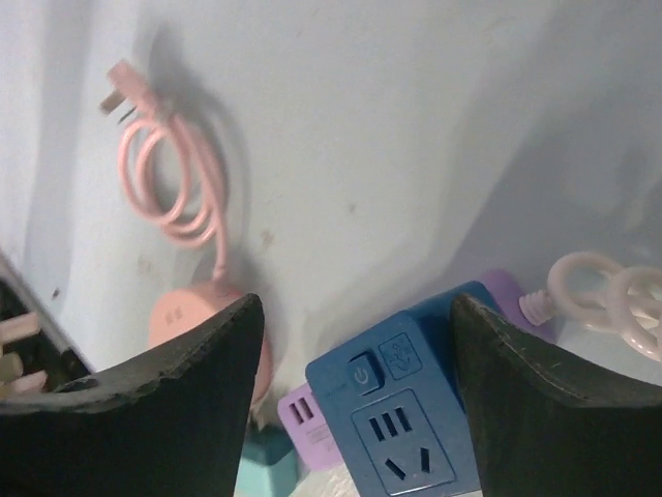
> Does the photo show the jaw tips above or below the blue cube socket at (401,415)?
Above
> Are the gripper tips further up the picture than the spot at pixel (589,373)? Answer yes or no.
Yes
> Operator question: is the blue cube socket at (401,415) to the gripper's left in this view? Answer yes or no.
No
